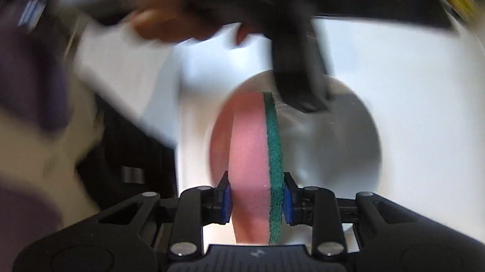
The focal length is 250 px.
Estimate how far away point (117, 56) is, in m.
1.232
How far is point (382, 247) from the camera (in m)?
0.053
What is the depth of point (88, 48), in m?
1.240
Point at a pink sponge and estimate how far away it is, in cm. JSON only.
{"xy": [248, 152], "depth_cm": 11.9}
